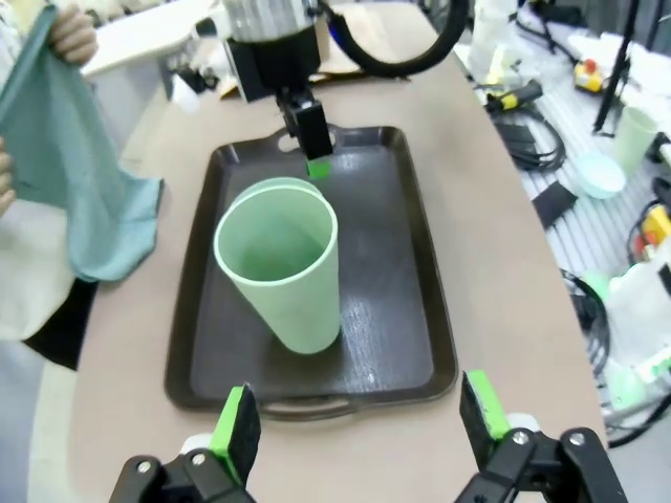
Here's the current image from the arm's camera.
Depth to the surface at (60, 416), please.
1.248 m
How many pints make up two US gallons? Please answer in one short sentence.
Two US gallons make 16 US pints.
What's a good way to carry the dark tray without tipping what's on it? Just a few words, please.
Keep it level, using both handles.
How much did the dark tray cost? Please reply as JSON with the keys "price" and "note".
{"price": null, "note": "The photo doesn't show what the tray cost."}
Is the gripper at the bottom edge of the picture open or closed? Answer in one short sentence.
The gripper is open, with its two jaws spread apart.
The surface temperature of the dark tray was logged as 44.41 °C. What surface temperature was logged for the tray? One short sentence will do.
The tray's surface temperature was logged as 44.41 °C.
